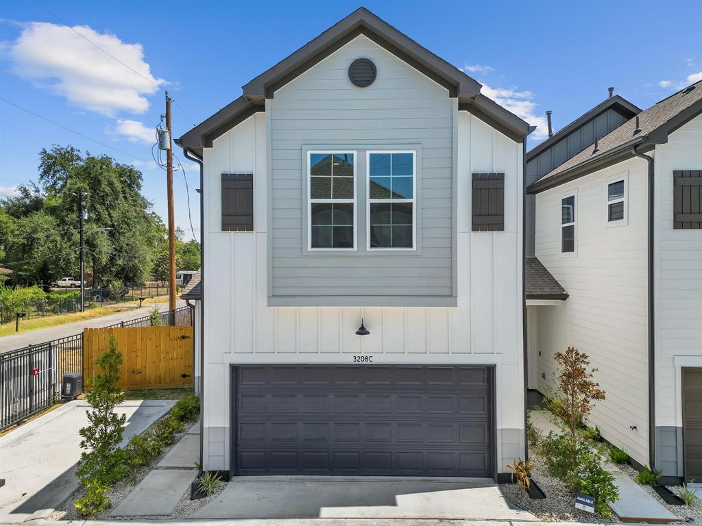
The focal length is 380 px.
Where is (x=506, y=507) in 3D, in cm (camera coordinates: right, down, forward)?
(231, 364, 560)

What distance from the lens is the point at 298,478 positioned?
255 inches

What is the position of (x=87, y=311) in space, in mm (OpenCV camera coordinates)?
(-19444, 3565, 27812)

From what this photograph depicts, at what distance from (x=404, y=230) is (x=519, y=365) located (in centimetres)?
301

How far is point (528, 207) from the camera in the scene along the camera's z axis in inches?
429

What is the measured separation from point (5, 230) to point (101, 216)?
1175cm

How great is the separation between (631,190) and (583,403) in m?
3.97

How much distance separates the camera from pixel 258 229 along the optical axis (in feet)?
21.3

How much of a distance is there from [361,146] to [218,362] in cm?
444

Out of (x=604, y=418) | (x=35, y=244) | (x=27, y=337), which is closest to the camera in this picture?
(x=604, y=418)

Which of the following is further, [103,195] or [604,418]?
[103,195]

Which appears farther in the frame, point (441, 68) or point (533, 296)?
point (533, 296)

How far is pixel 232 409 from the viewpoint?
653 centimetres

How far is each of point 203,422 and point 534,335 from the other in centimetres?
885

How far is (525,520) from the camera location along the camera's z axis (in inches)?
209

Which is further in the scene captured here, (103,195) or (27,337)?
(103,195)

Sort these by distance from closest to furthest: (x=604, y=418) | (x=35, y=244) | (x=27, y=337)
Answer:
1. (x=604, y=418)
2. (x=27, y=337)
3. (x=35, y=244)

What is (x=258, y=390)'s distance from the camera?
6.62 m

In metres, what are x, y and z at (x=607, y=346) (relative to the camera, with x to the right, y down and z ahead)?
(5.16, 1.69, 7.57)

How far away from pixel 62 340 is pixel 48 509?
333 inches

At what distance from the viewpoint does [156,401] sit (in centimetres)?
1030

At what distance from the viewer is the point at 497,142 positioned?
6461 mm

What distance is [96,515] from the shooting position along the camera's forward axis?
5414 mm
